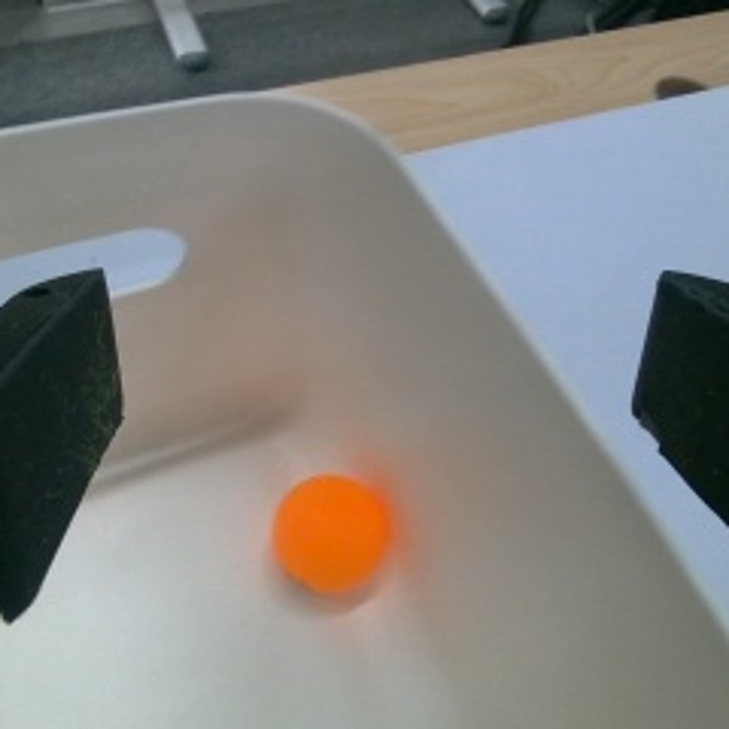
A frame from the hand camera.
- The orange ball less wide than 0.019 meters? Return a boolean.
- False
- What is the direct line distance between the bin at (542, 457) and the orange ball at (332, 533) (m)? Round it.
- Approx. 0.11 meters.
